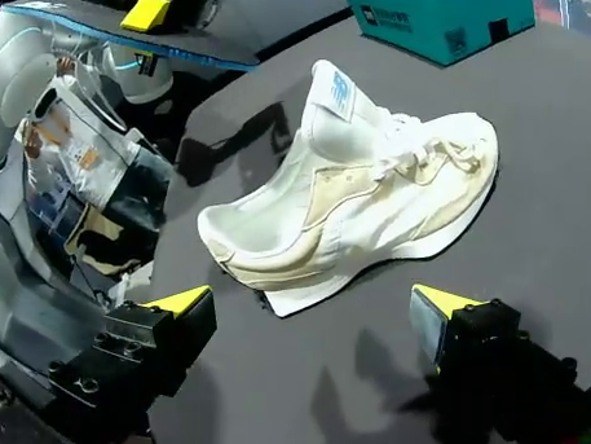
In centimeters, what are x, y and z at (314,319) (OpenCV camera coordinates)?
(1.8, 9.3, 25.0)

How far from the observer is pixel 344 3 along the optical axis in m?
1.912

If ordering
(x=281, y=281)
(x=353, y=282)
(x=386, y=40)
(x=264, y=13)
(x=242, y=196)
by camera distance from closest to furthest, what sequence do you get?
(x=281, y=281) < (x=353, y=282) < (x=242, y=196) < (x=386, y=40) < (x=264, y=13)

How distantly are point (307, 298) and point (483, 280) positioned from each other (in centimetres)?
15.9

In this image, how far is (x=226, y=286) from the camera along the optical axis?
33.1cm

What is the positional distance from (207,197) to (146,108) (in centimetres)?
243.1

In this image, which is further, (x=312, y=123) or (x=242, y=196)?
(x=242, y=196)

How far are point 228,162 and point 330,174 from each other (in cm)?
37.8

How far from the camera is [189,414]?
0.245 metres

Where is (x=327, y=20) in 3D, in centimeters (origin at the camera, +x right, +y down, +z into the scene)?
(28.2, -185.7, 202.5)

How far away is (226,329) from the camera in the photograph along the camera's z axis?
29.4cm

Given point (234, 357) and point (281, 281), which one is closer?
point (281, 281)

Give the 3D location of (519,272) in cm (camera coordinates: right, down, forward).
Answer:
(18.3, 4.8, 16.8)

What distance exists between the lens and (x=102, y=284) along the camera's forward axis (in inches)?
39.65

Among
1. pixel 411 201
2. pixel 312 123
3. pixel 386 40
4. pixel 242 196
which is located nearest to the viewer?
pixel 312 123

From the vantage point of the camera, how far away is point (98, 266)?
1.449m

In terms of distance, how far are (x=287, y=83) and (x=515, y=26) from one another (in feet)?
1.812

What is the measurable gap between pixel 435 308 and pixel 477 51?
0.492 m

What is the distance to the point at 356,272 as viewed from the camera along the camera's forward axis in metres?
0.245

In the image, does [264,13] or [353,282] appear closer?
[353,282]

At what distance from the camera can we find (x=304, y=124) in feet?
0.523

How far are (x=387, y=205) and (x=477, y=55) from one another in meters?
0.394

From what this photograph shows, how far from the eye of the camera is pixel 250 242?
8.40 inches
